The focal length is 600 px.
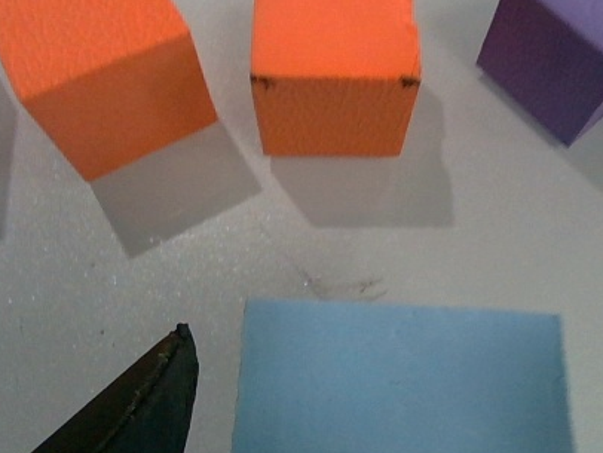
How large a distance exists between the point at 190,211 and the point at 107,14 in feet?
0.268

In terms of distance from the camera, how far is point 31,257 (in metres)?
0.244

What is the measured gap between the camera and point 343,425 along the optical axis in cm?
10.3

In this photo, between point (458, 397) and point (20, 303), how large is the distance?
0.188 metres

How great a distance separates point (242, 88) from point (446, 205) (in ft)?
0.344

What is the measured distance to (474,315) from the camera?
4.28 inches

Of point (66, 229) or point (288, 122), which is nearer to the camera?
point (288, 122)

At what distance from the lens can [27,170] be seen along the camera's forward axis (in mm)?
257

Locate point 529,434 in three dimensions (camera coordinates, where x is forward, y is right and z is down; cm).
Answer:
(10.0, 3.9, 3.6)

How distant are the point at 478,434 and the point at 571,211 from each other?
0.172m

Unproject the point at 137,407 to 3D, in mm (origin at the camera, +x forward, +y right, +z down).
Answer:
(83, -22, 24)

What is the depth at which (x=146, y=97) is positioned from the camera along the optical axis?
22.3 centimetres

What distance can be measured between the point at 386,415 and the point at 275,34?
142 millimetres

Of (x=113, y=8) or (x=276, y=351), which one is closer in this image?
(x=276, y=351)

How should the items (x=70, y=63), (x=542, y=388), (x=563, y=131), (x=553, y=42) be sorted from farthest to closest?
(x=563, y=131), (x=553, y=42), (x=70, y=63), (x=542, y=388)

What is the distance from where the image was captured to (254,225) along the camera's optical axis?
246mm

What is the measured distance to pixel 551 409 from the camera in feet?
0.333

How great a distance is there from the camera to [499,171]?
25.1 cm

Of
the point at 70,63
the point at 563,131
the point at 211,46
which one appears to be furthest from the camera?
the point at 211,46

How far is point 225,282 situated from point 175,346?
14.2 cm

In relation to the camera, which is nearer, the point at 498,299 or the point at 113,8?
the point at 113,8

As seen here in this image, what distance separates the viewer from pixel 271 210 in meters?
0.248

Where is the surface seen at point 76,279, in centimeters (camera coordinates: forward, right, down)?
(24.0, -8.6, 2.0)
